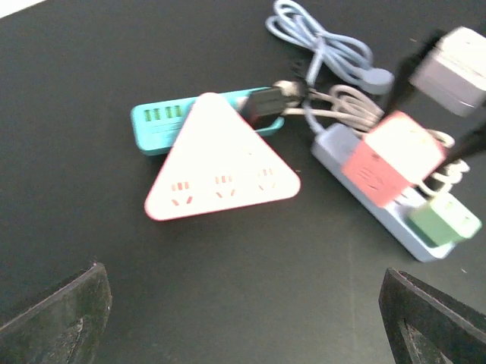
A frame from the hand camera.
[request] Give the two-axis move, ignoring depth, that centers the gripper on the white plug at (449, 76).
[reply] 13.8 cm to the right, 5.1 cm up
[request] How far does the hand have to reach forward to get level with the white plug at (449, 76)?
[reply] approx. 14.2 cm
